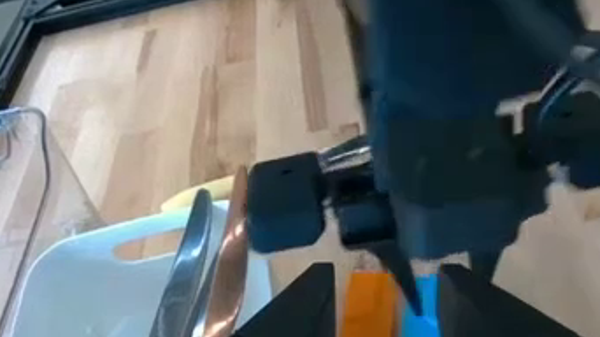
From the lens, point column 492, row 193 is about 20.2 centimetres away.
The photo places point column 169, row 93 at a depth of 56.8 centimetres.
The z-distance from the camera to point column 158, row 272 is 36.9 centimetres.
Relative to the camera, point column 288, row 20 sits at a depth of 61.0 centimetres.
Looking at point column 302, row 102 and point column 67, row 269, the camera sits closer to point column 67, row 269.
The distance from point column 169, row 93 to point column 288, row 20 is 14.9 centimetres.
The camera is separated from point column 434, row 192 by 20.4 centimetres.
A string stretched from point column 158, row 272 to point column 434, row 192 would measure 22.3 centimetres.
